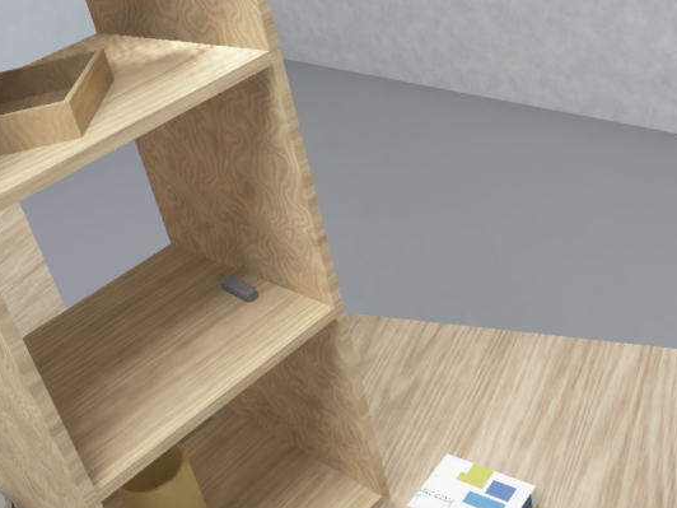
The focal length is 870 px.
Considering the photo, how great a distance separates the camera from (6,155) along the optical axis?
54.6 cm

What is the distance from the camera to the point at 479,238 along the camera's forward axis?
2.707 meters

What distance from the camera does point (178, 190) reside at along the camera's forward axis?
814 millimetres

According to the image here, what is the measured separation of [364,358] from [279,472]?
0.663 feet

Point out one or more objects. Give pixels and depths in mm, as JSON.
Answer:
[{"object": "box", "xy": [474, 507], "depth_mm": 789}, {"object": "plug", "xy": [237, 288], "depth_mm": 763}, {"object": "tray", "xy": [19, 97], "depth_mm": 635}, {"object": "mug", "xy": [166, 506], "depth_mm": 807}]

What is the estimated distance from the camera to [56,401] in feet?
2.274

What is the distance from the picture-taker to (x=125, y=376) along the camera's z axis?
70.4 cm

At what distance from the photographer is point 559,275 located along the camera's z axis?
246.2cm

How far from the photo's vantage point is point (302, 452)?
3.000 feet

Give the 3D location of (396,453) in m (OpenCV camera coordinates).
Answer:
(0.059, 0.205, 0.902)

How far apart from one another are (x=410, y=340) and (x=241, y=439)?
9.51 inches

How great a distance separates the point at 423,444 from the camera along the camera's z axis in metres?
0.905

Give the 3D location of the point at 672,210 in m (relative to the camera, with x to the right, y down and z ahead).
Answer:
(0.973, -0.126, 2.624)
